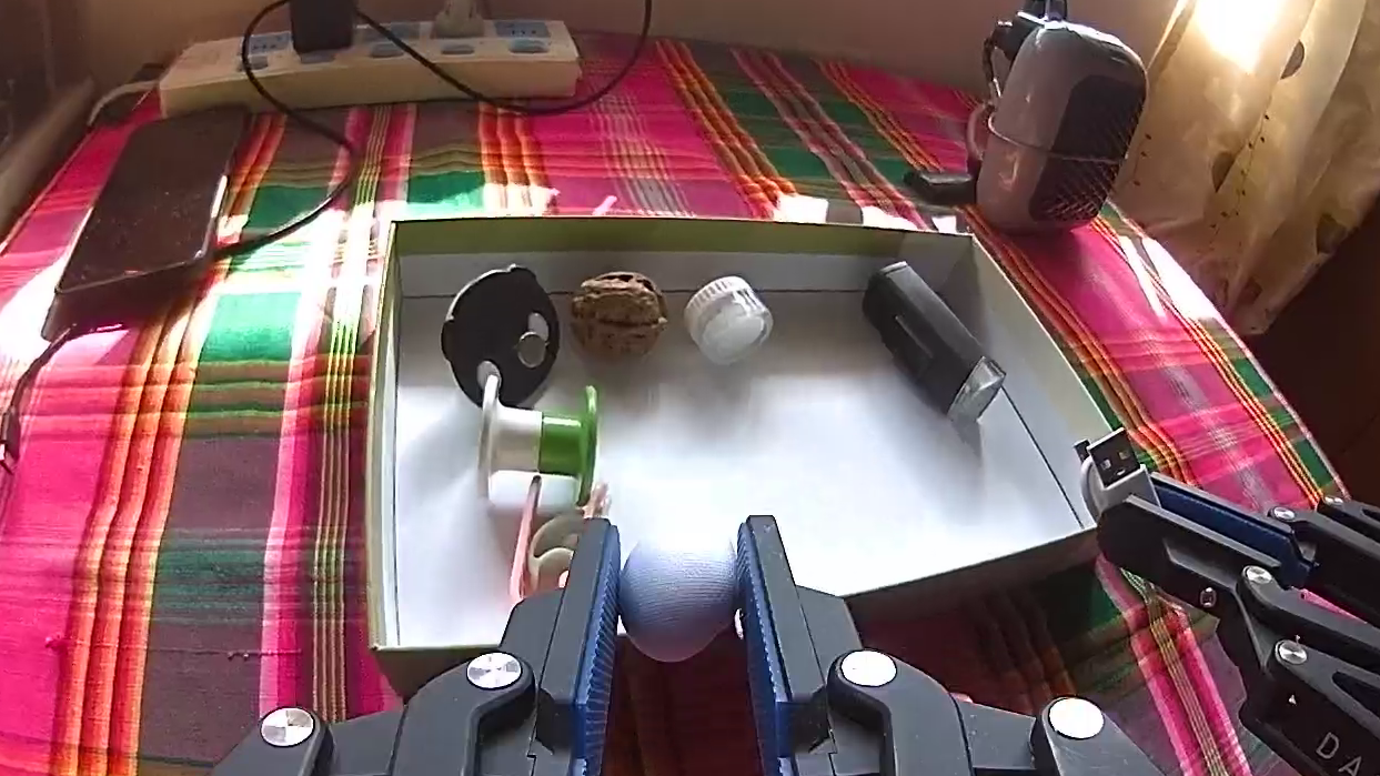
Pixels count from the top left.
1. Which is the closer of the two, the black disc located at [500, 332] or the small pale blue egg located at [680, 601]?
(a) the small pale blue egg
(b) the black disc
a
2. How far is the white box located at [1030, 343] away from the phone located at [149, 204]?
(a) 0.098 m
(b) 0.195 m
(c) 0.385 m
c
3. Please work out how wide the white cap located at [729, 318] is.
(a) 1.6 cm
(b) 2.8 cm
b
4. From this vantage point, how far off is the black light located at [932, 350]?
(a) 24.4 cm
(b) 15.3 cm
a
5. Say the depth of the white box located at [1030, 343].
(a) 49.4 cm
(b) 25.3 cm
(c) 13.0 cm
b
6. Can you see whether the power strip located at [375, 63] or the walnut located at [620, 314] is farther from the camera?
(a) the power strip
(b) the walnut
a
